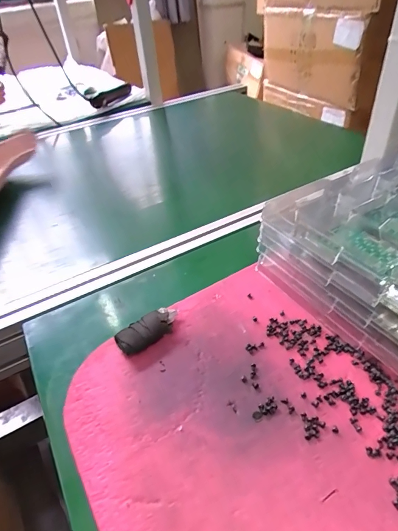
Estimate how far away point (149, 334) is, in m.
0.365
